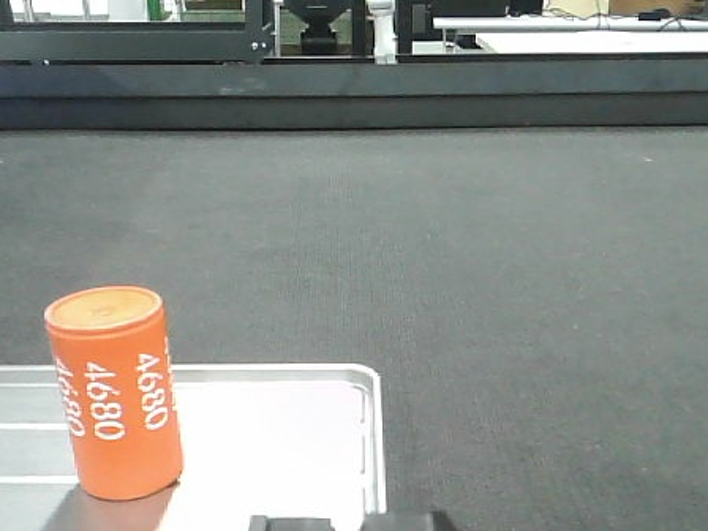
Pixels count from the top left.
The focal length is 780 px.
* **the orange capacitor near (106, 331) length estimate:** 8.9 cm
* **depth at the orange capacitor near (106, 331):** 30.4 cm
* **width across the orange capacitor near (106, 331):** 4.4 cm
